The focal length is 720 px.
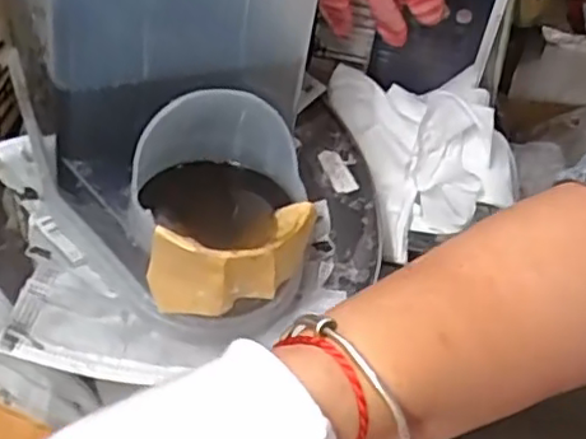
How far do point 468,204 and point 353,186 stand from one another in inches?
3.39

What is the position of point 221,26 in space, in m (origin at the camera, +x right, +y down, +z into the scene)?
(-0.035, -0.097, 0.367)

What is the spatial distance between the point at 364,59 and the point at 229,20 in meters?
0.22

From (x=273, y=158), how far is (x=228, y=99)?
46 millimetres

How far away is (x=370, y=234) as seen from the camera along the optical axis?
424 millimetres

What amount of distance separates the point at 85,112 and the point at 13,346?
0.12 metres

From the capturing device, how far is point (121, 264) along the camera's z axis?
38.4 cm

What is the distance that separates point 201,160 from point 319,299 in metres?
0.10

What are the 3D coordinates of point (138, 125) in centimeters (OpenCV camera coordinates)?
(-7.9, -4.9, 38.4)

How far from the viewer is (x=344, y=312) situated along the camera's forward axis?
0.25m

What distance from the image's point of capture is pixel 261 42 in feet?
1.25

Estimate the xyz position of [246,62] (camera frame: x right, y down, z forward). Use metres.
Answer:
(-0.024, -0.082, 0.381)

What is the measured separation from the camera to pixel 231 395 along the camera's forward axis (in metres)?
0.21

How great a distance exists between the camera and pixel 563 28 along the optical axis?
1.08 m

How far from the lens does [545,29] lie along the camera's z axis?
1.08m

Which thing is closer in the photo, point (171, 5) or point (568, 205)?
point (568, 205)

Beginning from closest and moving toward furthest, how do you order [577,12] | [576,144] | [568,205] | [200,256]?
1. [568,205]
2. [200,256]
3. [576,144]
4. [577,12]

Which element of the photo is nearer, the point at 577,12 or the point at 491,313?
the point at 491,313

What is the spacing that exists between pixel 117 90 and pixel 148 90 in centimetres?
1.5

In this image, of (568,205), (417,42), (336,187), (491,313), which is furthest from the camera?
(417,42)

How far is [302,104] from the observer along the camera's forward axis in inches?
20.28

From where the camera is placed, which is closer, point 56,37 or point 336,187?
point 56,37

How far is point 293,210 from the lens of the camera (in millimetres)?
369
